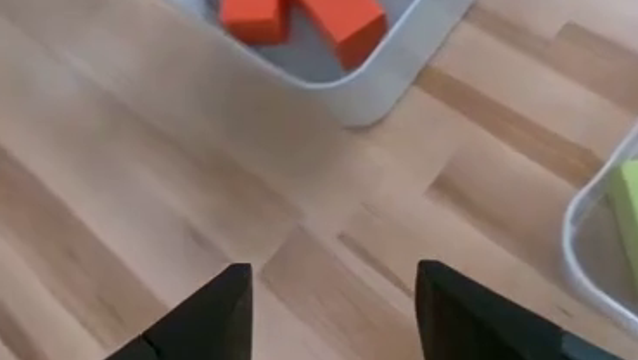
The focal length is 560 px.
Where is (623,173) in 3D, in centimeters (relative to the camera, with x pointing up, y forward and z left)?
(0.2, 24.2, -12.8)

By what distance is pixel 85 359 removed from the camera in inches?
12.38

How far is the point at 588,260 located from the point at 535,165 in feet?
0.169

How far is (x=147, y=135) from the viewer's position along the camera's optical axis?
34.1 cm

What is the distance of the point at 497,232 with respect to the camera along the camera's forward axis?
281 millimetres

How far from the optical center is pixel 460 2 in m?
0.288

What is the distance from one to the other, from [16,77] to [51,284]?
0.151 meters

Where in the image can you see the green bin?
(616, 258)

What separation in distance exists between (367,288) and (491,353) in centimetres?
21.6

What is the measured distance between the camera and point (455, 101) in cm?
30.1

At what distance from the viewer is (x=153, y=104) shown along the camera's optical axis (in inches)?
13.61

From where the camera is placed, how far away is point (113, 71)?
0.359m

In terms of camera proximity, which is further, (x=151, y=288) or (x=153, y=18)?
(x=153, y=18)

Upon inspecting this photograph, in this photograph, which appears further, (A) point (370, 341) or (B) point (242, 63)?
(B) point (242, 63)

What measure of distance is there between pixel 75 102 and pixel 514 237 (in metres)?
0.280

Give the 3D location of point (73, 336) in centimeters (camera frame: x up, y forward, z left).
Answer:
(-9.2, 32.0, 14.5)

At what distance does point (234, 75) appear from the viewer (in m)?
0.338

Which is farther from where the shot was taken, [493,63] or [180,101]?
[180,101]
